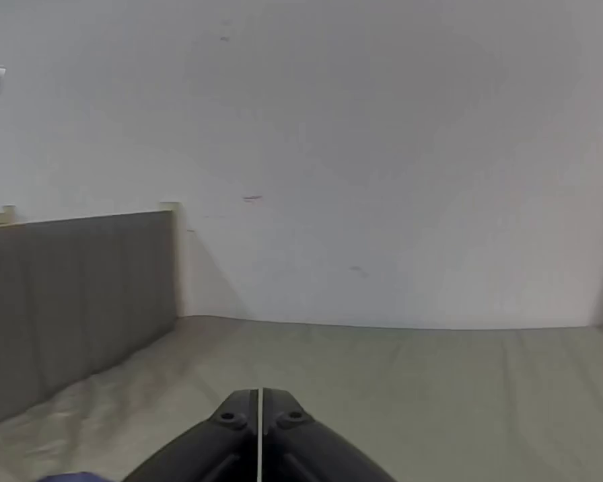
Taking depth into account, point column 10, row 238 and point column 207, row 356 are 55 cm apart.
The depth of point column 107, row 93 is 125 cm.
The image puts point column 10, row 238 at a depth of 55 cm.
